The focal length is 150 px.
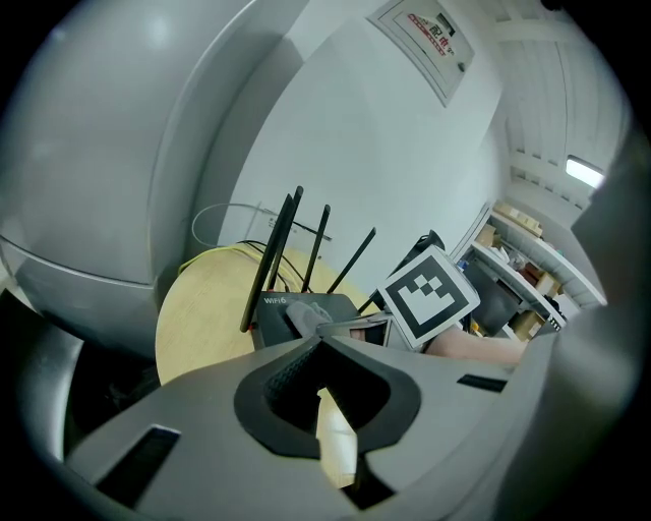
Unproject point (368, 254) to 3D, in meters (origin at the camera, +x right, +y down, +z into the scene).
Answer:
(0.231, -0.010, 0.754)

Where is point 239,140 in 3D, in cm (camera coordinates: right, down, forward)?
(-31.1, -43.3, 44.9)

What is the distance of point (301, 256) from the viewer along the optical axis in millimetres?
551

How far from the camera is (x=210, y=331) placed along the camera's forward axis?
0.611 ft

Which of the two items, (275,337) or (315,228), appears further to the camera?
(315,228)

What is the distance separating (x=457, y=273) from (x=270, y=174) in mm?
512

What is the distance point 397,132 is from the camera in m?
0.453

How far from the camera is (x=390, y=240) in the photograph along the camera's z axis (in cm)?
74.5

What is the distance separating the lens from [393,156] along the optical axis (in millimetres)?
504

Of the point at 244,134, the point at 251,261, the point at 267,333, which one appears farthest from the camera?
the point at 244,134

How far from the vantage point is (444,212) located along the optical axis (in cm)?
78.2

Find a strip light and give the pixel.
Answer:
(584,170)

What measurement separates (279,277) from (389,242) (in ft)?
1.966

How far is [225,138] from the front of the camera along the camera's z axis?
447 mm

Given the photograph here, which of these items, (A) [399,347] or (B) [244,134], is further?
(B) [244,134]

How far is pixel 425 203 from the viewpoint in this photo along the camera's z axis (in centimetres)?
68.6

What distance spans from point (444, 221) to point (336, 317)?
0.989 m

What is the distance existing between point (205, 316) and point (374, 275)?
820 millimetres
